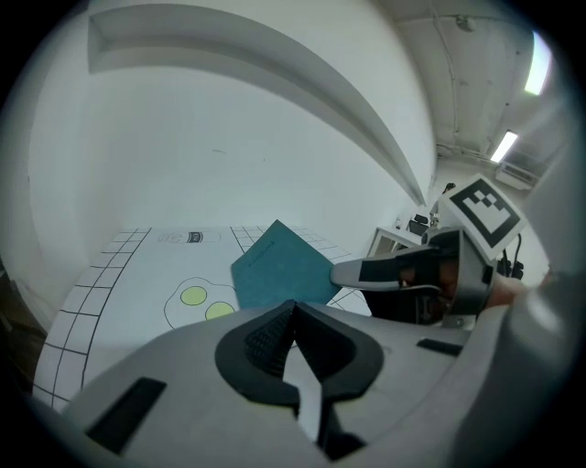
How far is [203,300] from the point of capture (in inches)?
7.75

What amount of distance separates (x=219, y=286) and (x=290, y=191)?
52.0 cm

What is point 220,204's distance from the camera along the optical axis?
1.583 feet

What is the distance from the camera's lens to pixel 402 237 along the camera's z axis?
4.041ft

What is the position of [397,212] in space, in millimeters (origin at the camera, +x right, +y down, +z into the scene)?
(1545, -315, 1753)

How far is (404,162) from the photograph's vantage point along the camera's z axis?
42.12 inches

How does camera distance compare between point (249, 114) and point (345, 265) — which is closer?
point (345, 265)

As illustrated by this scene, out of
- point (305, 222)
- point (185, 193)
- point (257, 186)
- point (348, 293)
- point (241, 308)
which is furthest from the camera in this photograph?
point (305, 222)

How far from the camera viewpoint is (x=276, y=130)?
485mm

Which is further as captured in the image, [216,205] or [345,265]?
[216,205]

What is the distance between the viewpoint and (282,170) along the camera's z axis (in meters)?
0.573

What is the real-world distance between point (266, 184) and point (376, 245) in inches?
59.43

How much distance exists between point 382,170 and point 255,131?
1.154m

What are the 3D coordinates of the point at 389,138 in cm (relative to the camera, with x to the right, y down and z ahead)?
(70.0, -69.7, 76.8)

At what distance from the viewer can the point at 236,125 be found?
0.401m

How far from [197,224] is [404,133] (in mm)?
1553

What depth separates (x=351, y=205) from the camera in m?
0.963
